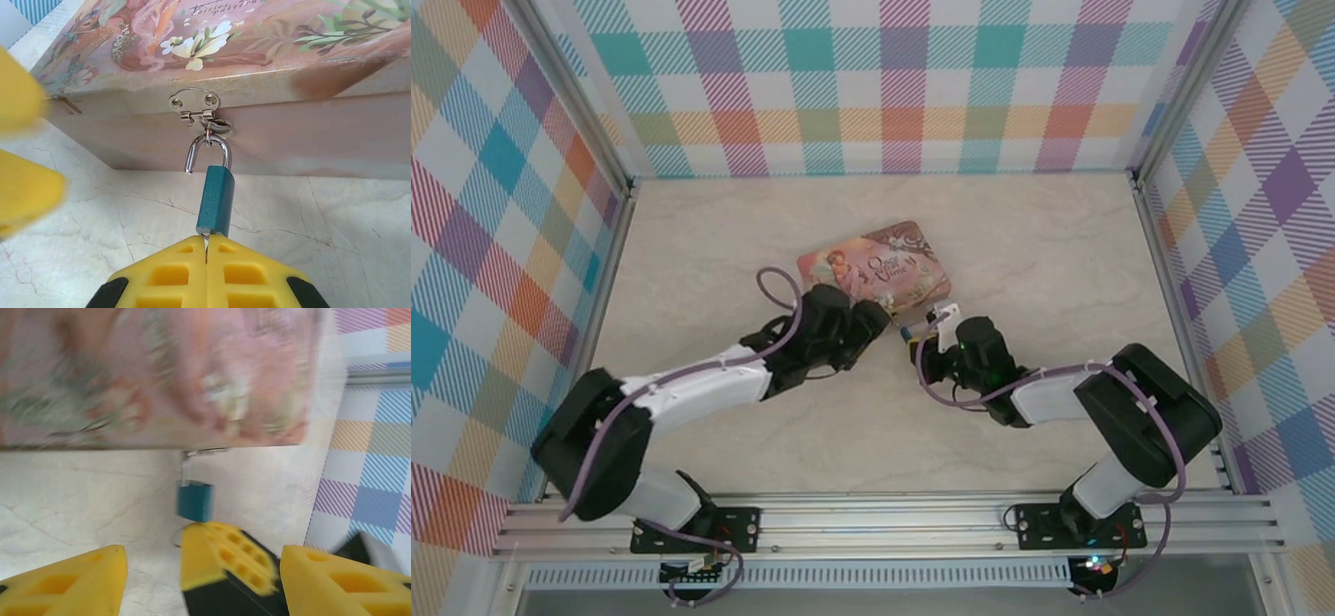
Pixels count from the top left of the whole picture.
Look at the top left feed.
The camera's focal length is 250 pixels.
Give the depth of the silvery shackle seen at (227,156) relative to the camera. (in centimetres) 11.6 centimetres, roughly.
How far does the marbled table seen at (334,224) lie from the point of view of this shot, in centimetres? 13.2 centimetres from the camera.
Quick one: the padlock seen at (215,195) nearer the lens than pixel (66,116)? yep
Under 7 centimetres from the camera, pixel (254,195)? nope
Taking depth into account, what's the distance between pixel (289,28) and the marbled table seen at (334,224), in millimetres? Around 100 millimetres.
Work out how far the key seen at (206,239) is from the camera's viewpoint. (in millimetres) It's roughly 89 millimetres from the lens.
